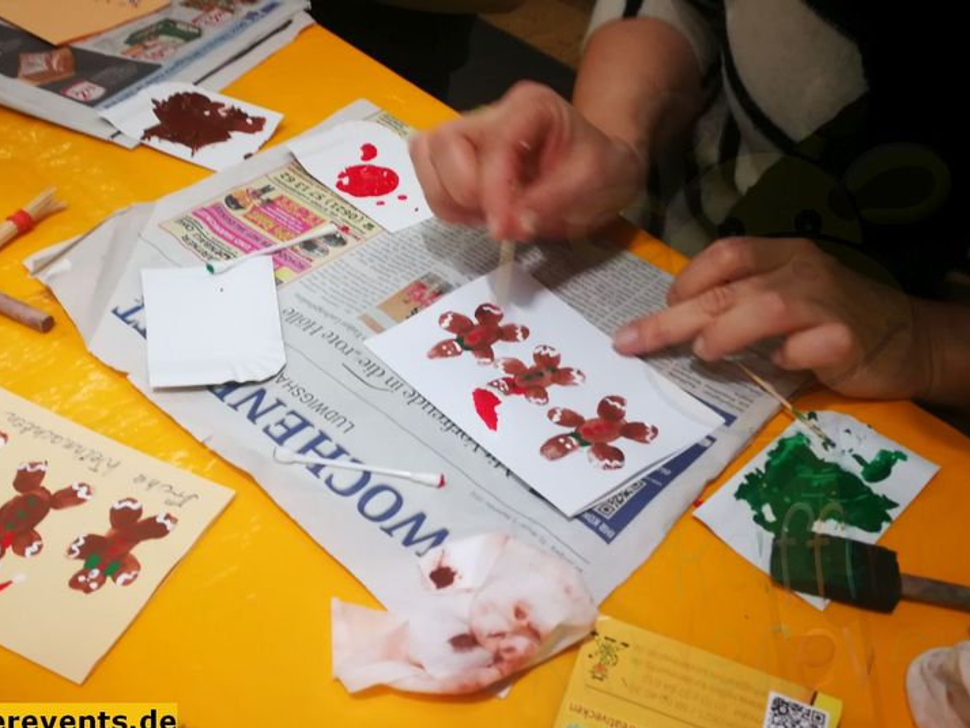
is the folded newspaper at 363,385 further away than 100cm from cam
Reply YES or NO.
NO

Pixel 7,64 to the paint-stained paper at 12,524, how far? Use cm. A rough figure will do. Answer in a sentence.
In the real scene, pixel 7,64 and the paint-stained paper at 12,524 are separated by 36cm, point to point.

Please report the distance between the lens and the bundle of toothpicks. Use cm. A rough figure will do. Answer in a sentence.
The range from the camera to the bundle of toothpicks is 60cm.

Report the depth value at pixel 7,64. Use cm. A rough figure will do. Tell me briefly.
The distance between the lens and pixel 7,64 is 70cm.

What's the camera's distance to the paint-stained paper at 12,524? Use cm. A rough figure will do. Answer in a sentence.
Looking through the camera, the paint-stained paper at 12,524 is about 48cm away.

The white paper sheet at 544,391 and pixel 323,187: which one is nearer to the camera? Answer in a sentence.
Of pixel 323,187 and the white paper sheet at 544,391, the one nearer the lens is the white paper sheet at 544,391.

